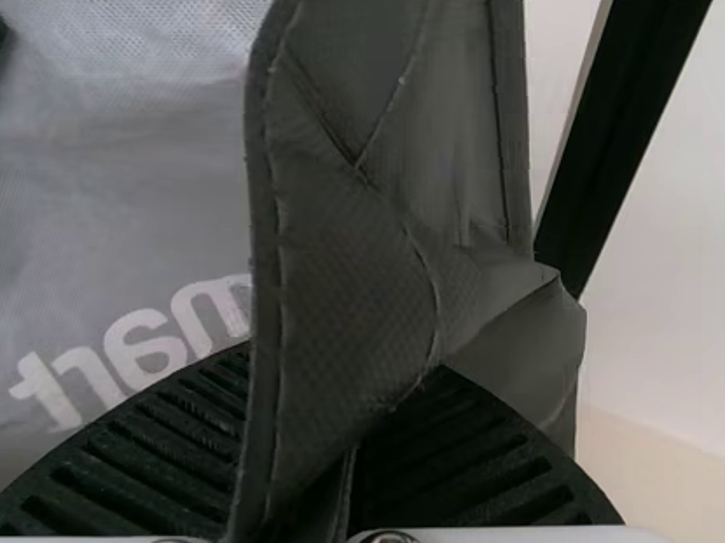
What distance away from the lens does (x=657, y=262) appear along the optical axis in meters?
0.40

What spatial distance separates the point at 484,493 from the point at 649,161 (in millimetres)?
314

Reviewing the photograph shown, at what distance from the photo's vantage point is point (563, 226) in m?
0.41

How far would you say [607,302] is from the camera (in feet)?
1.43

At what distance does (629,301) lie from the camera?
1.395 feet

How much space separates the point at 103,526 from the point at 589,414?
481mm

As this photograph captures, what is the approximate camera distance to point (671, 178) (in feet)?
1.16

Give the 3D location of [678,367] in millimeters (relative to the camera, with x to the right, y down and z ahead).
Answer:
(208, 63, 445)

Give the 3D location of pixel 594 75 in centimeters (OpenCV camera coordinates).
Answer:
(11.1, -9.4, 33.2)

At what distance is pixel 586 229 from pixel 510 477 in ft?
1.12

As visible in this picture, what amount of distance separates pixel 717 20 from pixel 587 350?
24.0 centimetres

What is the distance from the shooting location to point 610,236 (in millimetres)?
397

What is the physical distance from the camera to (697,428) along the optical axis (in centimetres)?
47.8

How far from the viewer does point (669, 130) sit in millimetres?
336

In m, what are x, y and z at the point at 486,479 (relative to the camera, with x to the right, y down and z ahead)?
(0.015, 0.026, 0.083)

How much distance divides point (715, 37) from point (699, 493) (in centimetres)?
31.8

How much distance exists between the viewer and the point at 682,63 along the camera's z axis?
0.31m
